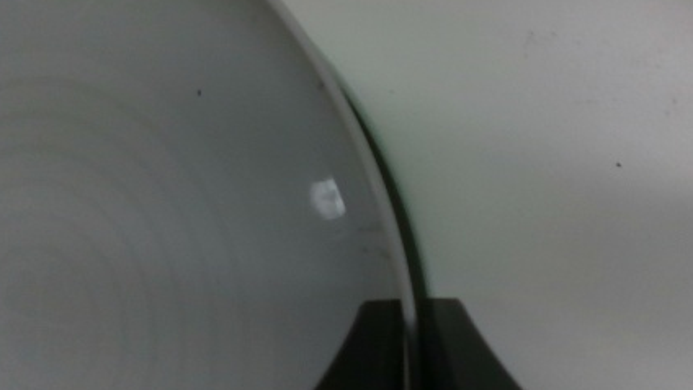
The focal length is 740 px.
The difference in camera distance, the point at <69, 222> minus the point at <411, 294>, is four centimetres.
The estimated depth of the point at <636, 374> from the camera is fourteen centimetres.
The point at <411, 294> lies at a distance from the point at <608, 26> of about six centimetres.
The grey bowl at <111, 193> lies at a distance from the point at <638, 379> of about twelve centimetres.
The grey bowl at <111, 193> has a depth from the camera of eighteen centimetres.
